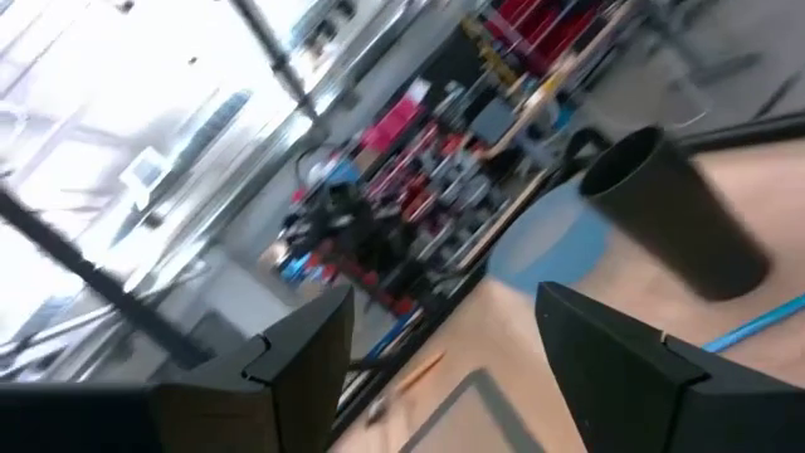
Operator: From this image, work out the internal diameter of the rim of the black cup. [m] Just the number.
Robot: 0.072
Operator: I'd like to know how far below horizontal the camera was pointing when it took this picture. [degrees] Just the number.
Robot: 7
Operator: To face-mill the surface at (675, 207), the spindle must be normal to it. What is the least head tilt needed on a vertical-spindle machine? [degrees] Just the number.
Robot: 86
